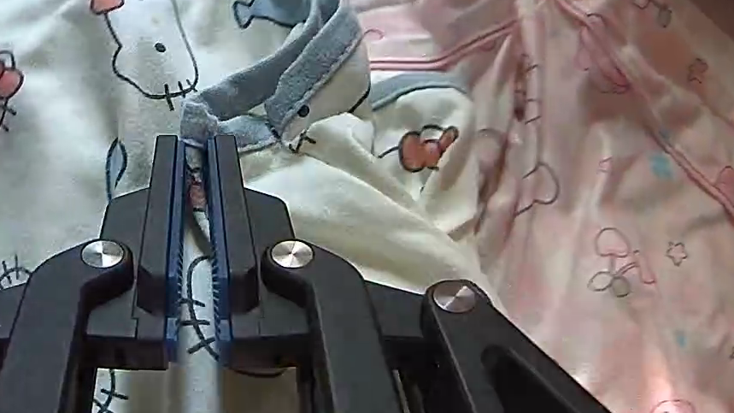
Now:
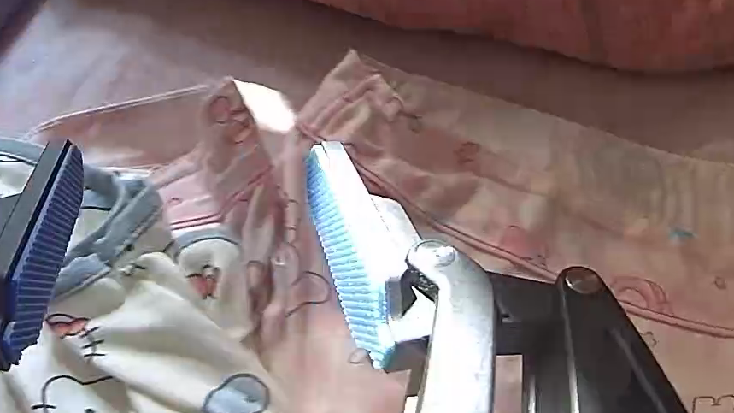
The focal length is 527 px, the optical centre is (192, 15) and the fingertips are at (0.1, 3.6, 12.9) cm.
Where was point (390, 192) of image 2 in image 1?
[633, 87]
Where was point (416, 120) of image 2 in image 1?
[666, 14]
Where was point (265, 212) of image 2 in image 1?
[508, 71]
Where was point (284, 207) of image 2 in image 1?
[526, 72]
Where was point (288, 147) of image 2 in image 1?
[527, 2]
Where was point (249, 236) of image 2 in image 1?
[486, 96]
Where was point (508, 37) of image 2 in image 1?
out of view
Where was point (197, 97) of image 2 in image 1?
out of view
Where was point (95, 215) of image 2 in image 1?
[271, 30]
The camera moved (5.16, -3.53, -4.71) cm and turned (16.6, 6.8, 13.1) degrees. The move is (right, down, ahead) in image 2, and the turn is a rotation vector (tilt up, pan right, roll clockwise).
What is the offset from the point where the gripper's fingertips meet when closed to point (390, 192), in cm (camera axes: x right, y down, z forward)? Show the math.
Match in image 1: (633, 87)
Lens distortion: too large to triangulate
Depth ≈ 16.9 cm
Right of the camera ≈ 7.0 cm
Down from the camera ≈ 6.3 cm
From the fingertips = (right, down, depth) − fingertips = (7.0, 6.3, 16.9) − (0.1, 3.6, 12.9) = (6.9, 2.7, 4.0) cm
Would the fingertips close on that exact spot? no
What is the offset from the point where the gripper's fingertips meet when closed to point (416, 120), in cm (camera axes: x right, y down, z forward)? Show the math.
Match in image 1: (666, 14)
Lens distortion: too large to triangulate
Depth ≈ 17.9 cm
Right of the camera ≈ 8.3 cm
Down from the camera ≈ 3.9 cm
From the fingertips = (right, down, depth) − fingertips = (8.3, 3.9, 17.9) − (0.1, 3.6, 12.9) = (8.2, 0.3, 5.0) cm
Would the fingertips close on that exact spot? no
